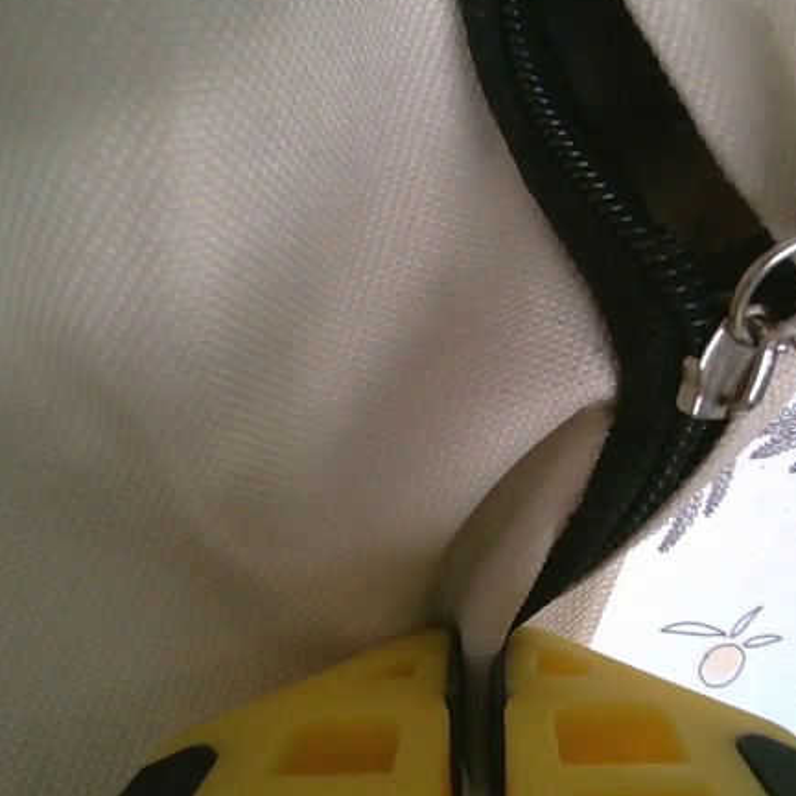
### Before grasping the black zipper at (603, 253), what lateral and vertical alignment move is needed?
a. right: 16 mm, down: 49 mm b. right: 16 mm, up: 49 mm
b.

### Along the line the hand is pointing, how far ahead of the fingertips does the black zipper at (603, 253) lie? (Unit: millimetres)
19 mm

